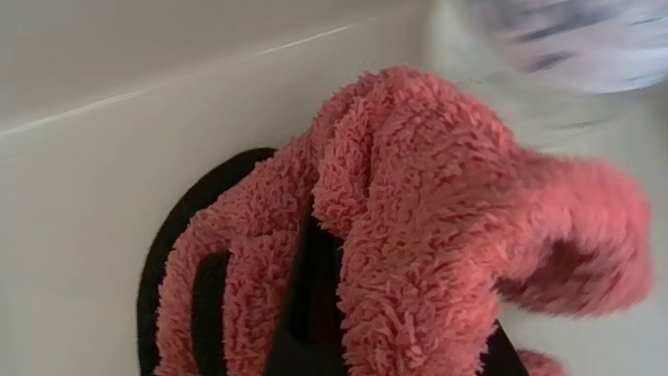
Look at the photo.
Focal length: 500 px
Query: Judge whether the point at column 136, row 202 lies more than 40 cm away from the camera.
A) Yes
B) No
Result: B
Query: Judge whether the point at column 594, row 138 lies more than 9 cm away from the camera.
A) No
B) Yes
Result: B
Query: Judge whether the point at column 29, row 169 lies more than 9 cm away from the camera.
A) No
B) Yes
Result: B
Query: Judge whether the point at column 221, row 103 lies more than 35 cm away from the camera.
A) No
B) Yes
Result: A
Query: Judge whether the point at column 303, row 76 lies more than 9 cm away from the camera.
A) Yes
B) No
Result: A
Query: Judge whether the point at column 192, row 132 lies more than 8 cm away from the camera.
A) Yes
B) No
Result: A
